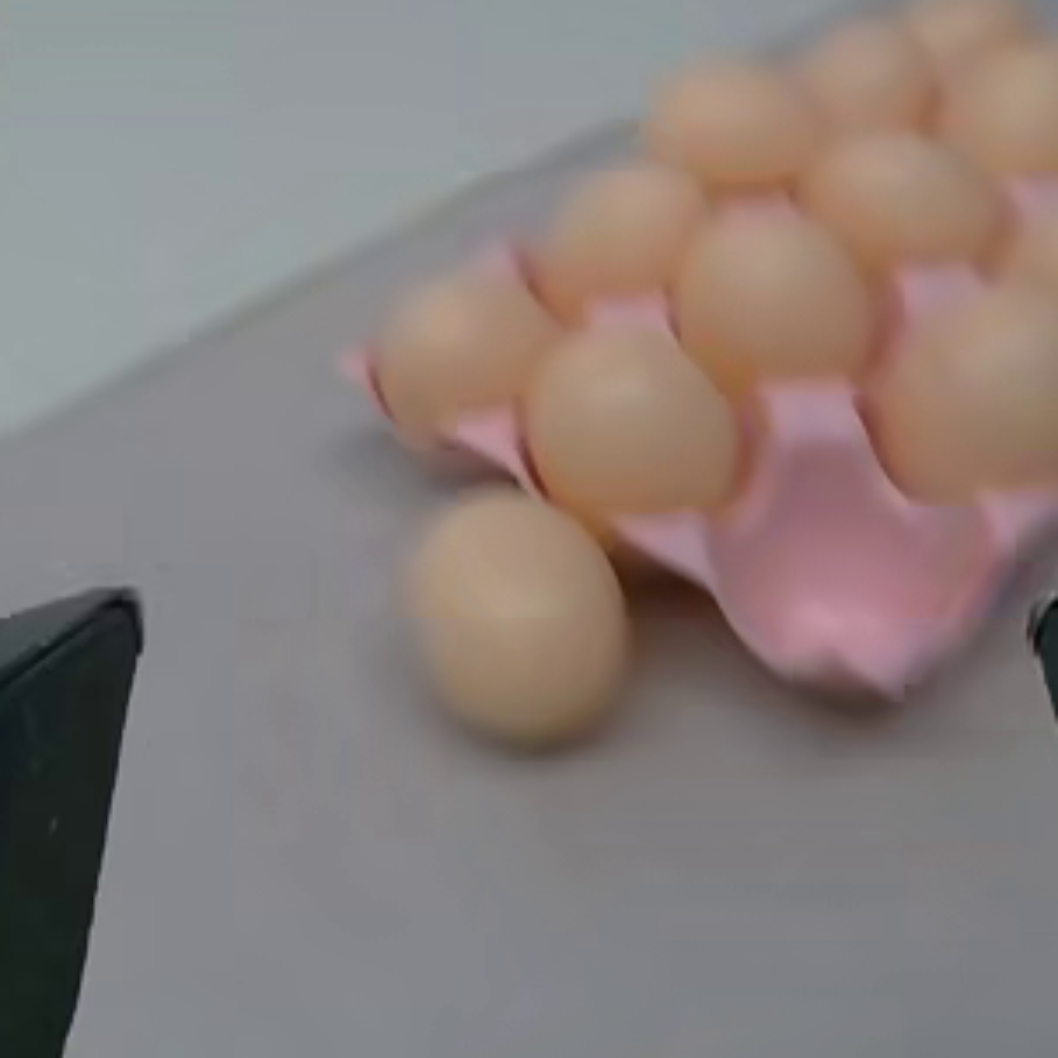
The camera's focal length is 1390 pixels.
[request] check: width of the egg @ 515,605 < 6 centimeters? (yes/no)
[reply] yes
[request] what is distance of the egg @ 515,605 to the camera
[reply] 22.8 centimeters
